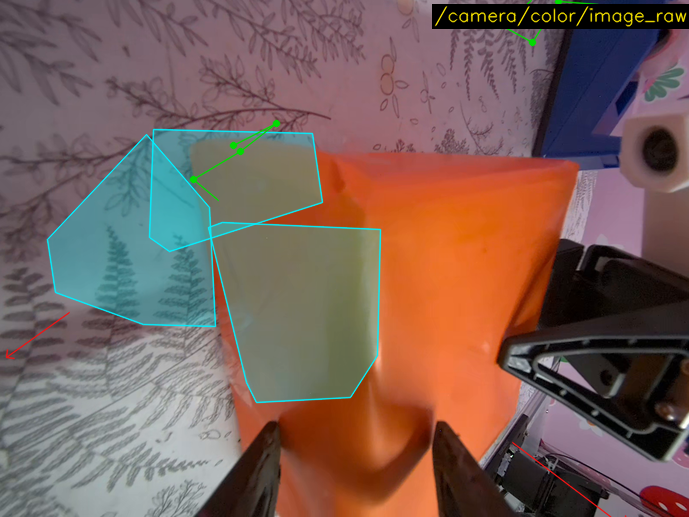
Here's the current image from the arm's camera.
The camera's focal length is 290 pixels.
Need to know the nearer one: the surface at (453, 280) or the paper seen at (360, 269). The paper seen at (360, 269).
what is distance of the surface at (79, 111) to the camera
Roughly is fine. 8 cm.
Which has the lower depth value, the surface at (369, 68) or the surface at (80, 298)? The surface at (80, 298).
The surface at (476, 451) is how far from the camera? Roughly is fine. 13 cm.
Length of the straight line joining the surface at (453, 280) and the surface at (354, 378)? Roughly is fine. 4 cm.
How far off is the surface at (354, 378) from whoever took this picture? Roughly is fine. 7 cm.
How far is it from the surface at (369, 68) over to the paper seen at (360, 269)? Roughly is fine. 12 cm.
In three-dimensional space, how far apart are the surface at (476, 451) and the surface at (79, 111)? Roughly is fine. 19 cm.
